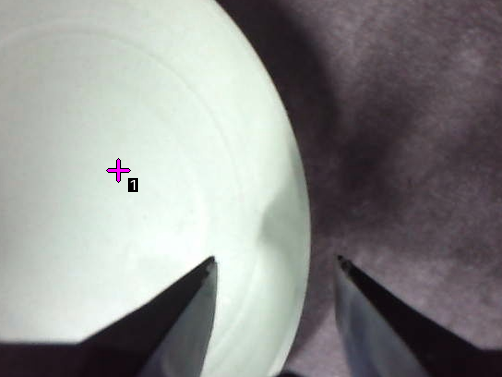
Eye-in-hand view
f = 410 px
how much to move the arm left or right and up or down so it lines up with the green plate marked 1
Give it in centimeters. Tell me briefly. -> Shift it 6.6 cm to the left and 1.7 cm up.
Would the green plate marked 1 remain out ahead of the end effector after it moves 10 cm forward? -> No.
